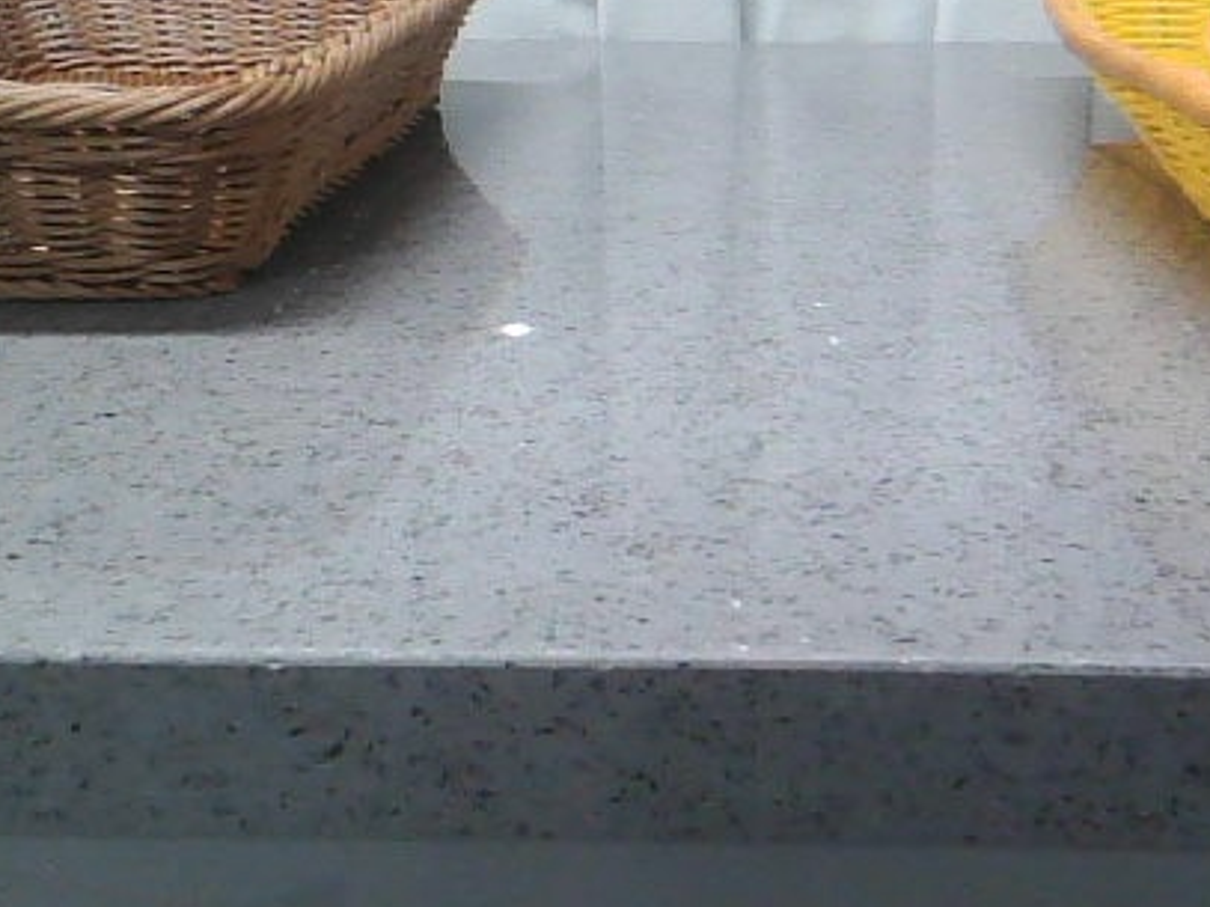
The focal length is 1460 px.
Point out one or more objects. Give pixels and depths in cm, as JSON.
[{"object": "brown wicker basket", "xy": [87, 117], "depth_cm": 35.9}]
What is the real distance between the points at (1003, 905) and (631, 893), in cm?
7.5
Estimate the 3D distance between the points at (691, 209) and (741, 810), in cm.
64.7
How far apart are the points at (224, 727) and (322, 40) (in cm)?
48.8
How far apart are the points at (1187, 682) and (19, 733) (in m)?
0.205
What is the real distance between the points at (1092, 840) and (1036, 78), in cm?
64.5
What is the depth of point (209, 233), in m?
0.400
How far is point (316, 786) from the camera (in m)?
0.262
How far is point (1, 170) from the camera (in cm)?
37.3
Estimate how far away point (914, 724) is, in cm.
25.4
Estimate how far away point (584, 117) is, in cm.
85.6
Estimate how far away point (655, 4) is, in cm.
82.7
